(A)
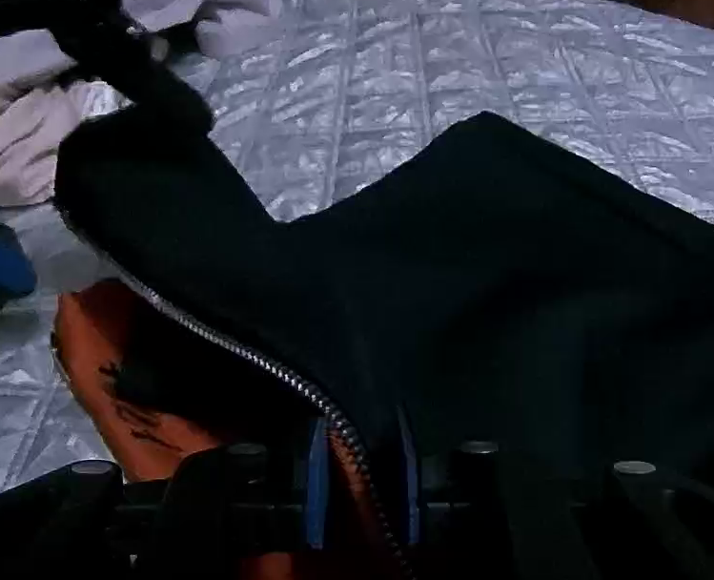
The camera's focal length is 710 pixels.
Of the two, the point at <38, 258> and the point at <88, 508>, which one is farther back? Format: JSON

{"estimate": "point at <38, 258>"}

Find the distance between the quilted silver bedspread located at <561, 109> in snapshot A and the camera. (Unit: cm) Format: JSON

{"estimate_cm": 40.7}

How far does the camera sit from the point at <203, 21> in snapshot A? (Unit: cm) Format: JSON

{"estimate_cm": 50.3}

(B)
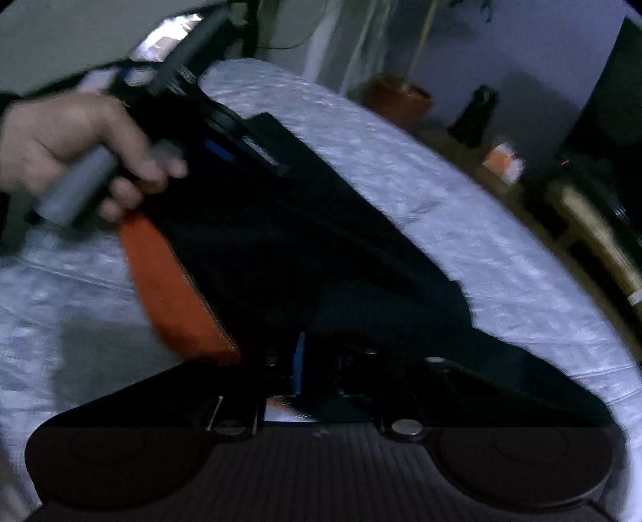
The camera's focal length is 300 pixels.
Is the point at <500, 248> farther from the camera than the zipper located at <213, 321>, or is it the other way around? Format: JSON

{"estimate": "point at <500, 248>"}

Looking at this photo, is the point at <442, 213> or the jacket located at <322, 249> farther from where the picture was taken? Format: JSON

{"estimate": "point at <442, 213>"}

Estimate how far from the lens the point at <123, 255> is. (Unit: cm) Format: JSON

{"estimate_cm": 22.2}

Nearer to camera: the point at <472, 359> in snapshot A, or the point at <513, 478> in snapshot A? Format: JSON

{"estimate": "point at <513, 478> in snapshot A"}

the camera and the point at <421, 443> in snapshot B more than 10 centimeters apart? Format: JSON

{"estimate": false}

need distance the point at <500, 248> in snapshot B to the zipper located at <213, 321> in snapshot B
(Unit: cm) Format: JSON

{"estimate_cm": 37.6}

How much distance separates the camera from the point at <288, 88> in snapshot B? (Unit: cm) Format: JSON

{"estimate_cm": 52.8}

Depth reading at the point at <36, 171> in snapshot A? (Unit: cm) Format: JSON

{"estimate_cm": 38.2}

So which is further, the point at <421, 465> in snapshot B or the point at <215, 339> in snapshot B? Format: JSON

{"estimate": "point at <215, 339> in snapshot B"}

